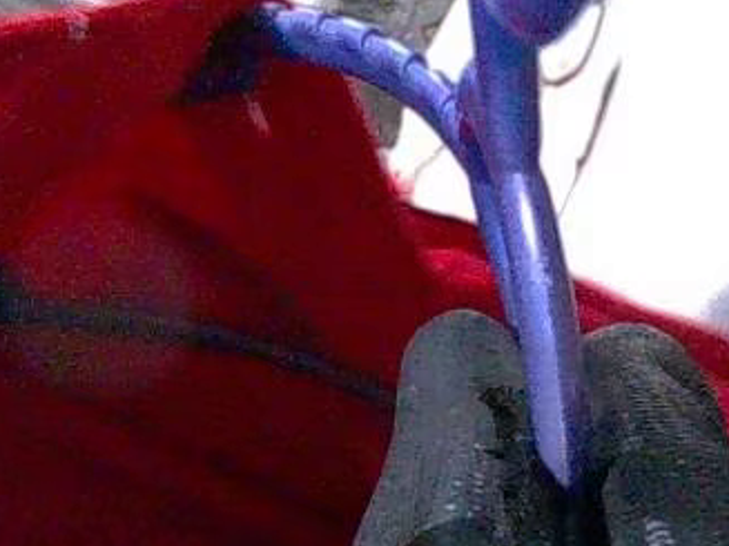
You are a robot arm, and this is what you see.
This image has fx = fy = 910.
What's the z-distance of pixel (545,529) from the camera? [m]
roughly 0.063 metres
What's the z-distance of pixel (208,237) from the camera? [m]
roughly 0.166 metres
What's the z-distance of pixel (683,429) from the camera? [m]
roughly 0.066 metres
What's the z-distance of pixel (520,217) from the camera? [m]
roughly 0.074 metres
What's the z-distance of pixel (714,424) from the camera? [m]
roughly 0.070 metres
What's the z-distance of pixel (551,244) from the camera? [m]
roughly 0.074 metres
